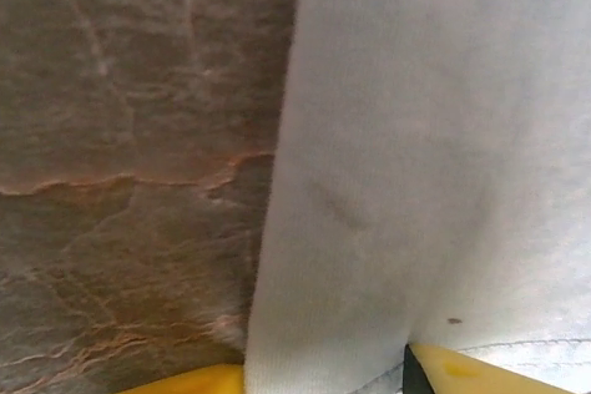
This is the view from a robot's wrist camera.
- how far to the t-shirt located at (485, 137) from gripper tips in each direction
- Right by 0.023 metres, up by 0.049 metres, back by 0.004 metres
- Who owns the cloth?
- I can't tell who owns it from the photo.
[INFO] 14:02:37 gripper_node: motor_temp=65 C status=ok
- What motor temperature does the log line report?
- 65 C
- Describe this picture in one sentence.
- A pale piece of fabric lies on a brown, marble-patterned surface, with the yellow tips of a gripper showing at the bottom edge.
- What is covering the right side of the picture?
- A pale, whitish cloth
